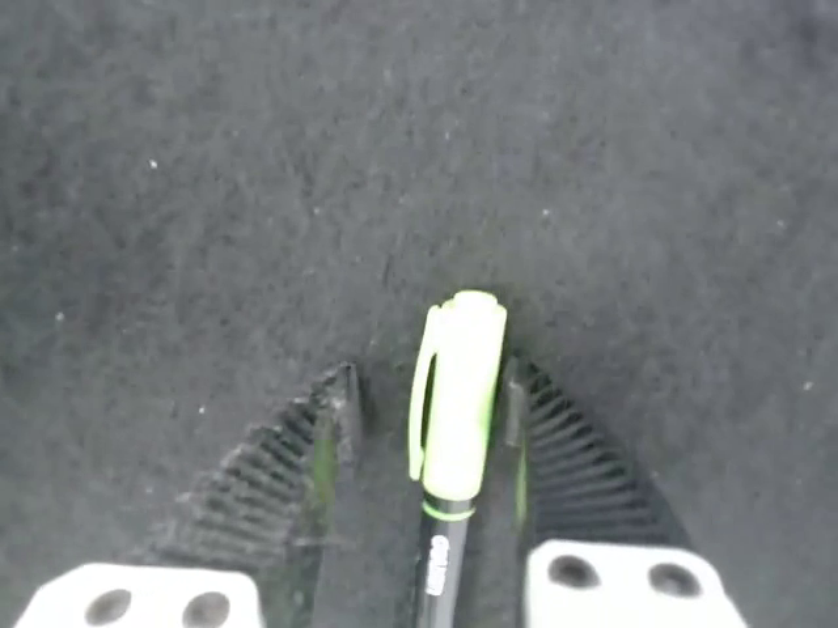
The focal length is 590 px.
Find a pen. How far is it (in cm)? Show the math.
Pixel: (464, 327)
Endpoints: (409, 453), (484, 464)
Size in pixels = √((484 - 409)² + (464 - 453)²) = 76 px
Real size ≈ 1.6 cm
Depth = focal length · real size / size in pixels = 590 · 1.6 / 76 = 12.4 cm
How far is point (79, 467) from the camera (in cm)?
13.0
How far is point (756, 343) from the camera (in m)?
0.123
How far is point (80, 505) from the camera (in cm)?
13.3
